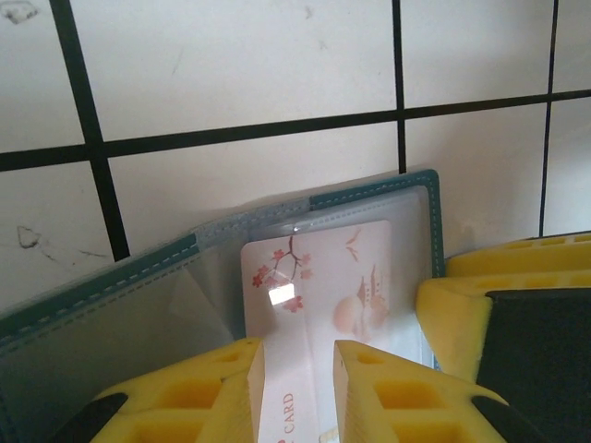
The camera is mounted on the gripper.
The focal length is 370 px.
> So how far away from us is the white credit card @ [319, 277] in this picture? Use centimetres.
~11.6 cm
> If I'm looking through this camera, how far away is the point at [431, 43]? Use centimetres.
~13.4 cm
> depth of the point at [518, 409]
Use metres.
~0.097 m
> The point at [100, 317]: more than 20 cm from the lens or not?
no
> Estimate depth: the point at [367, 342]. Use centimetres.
~13.0 cm
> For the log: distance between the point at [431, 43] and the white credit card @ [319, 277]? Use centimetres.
~9.5 cm
